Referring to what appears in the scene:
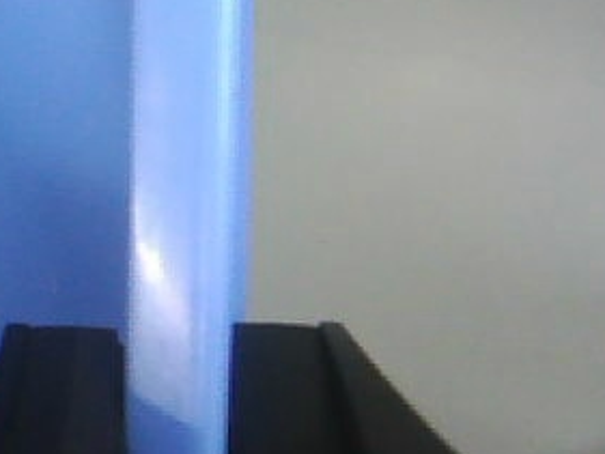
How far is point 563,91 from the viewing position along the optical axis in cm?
112.5

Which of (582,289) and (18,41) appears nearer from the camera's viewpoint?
(18,41)

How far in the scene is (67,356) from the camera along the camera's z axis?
0.369 feet

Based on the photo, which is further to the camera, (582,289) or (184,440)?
(582,289)

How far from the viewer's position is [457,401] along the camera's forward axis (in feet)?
3.976

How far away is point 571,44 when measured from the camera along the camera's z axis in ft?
3.662

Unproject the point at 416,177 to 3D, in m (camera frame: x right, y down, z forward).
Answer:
(0.127, -0.056, 1.224)

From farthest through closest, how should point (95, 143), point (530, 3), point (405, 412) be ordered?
point (530, 3)
point (95, 143)
point (405, 412)

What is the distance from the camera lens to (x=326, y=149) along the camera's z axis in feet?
4.200

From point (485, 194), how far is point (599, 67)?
0.580 feet

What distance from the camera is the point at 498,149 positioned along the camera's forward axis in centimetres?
116.6

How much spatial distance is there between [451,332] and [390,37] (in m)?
0.329

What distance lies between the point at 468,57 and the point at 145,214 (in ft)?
3.514

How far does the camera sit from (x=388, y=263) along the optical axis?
1.254 metres

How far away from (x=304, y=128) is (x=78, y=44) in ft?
3.575

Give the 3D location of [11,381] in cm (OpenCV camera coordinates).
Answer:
(-2.9, 1.5, 10.5)

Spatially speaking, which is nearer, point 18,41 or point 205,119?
point 205,119

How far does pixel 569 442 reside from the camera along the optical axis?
1155 millimetres

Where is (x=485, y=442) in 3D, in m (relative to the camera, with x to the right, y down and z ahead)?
(0.190, 0.226, 1.200)

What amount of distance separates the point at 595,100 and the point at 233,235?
1043 millimetres

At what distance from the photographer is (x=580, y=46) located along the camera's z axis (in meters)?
1.112

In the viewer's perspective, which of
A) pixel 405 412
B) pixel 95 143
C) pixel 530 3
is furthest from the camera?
pixel 530 3

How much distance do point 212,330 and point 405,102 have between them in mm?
1112
